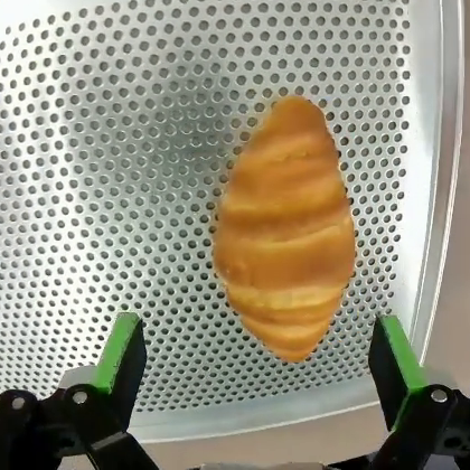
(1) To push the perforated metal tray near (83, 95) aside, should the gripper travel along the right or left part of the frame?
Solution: left
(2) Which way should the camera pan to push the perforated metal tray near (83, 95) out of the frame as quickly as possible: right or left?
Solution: right
